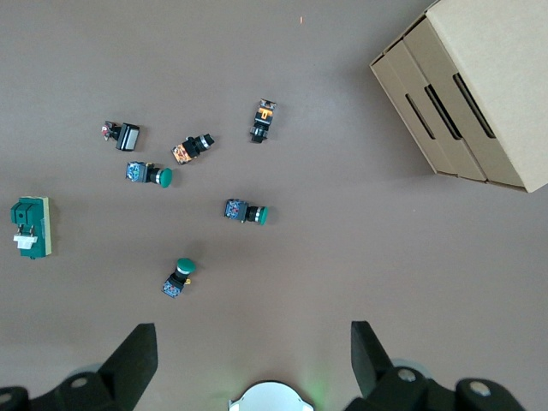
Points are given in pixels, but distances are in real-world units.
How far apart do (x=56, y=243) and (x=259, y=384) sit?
527 millimetres

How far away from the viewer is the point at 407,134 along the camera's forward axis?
0.62m

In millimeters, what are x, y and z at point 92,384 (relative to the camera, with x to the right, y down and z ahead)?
(-57, 55, 102)

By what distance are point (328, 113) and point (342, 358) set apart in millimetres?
515

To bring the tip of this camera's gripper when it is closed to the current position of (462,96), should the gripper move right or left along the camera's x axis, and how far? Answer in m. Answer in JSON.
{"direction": "right", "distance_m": 0.233}

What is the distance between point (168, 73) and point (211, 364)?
0.61m

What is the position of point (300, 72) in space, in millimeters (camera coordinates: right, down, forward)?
(44, -247, 606)

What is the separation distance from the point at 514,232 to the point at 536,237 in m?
0.05

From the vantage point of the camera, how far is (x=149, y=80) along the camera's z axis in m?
0.61

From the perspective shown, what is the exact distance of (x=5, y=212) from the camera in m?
0.67

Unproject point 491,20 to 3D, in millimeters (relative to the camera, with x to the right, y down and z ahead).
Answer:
(231, -201, 354)

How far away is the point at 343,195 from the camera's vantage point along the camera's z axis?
2.125ft

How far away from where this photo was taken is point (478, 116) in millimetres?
388

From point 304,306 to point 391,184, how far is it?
1.008 ft

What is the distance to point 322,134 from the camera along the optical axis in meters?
0.63

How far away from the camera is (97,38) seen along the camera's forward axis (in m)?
0.60

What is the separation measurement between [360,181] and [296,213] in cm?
14.0

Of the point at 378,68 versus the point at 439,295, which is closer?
the point at 378,68

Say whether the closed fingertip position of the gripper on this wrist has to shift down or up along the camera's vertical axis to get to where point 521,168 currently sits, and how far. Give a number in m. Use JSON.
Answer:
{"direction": "up", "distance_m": 0.105}

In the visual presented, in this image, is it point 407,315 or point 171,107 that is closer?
point 171,107

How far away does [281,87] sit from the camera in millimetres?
612

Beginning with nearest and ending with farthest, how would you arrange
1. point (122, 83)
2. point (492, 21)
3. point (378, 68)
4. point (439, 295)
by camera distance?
point (492, 21), point (378, 68), point (122, 83), point (439, 295)

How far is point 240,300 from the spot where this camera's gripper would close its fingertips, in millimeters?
555

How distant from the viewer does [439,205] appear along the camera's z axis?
64.6 centimetres

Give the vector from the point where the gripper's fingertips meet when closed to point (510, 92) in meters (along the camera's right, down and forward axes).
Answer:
(0.273, -0.187, 0.203)

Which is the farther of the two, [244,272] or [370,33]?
[244,272]

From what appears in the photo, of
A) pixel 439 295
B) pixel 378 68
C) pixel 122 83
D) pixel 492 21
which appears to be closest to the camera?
pixel 492 21
